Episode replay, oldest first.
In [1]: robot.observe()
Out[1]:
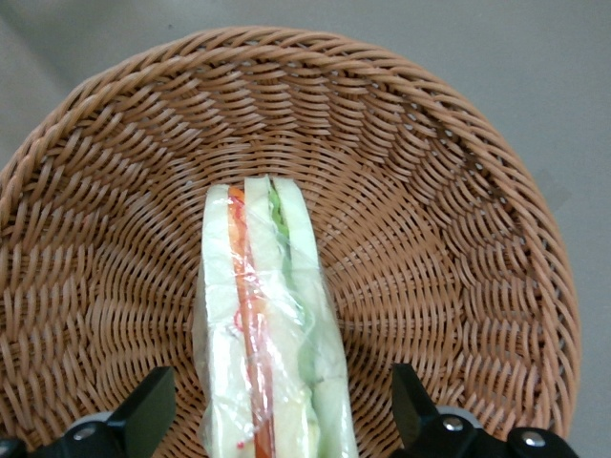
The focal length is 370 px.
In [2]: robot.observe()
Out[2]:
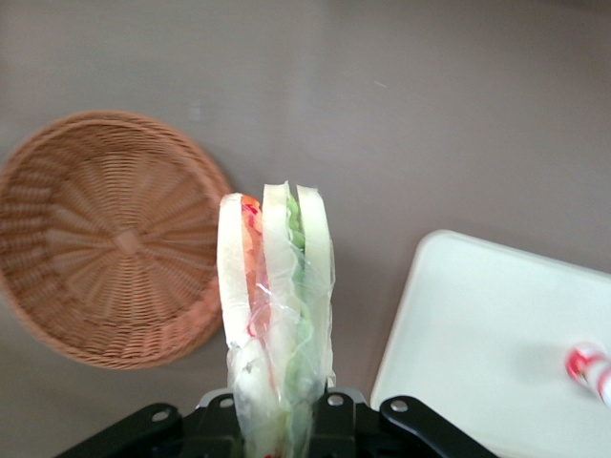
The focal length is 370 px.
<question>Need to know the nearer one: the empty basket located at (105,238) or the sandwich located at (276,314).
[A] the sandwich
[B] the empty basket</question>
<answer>A</answer>
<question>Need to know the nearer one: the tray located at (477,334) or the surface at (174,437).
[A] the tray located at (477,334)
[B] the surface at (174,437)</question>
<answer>B</answer>
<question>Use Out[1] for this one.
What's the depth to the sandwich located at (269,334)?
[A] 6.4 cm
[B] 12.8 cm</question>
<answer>B</answer>
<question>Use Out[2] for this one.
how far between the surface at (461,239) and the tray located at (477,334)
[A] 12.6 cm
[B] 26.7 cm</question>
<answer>A</answer>
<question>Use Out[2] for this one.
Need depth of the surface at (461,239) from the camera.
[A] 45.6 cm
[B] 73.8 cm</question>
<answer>A</answer>
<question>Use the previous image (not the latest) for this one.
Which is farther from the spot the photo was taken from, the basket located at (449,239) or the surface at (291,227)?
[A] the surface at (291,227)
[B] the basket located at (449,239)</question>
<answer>B</answer>
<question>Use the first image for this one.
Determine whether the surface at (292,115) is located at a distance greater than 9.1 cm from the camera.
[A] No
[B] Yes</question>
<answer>B</answer>
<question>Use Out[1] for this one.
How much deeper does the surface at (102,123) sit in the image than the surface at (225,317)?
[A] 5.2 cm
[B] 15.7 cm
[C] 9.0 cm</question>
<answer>A</answer>
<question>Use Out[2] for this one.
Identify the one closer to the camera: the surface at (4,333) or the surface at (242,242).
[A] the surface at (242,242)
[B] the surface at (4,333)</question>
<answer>A</answer>
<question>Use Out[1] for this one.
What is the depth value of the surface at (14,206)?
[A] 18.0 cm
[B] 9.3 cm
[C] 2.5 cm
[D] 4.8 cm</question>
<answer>A</answer>
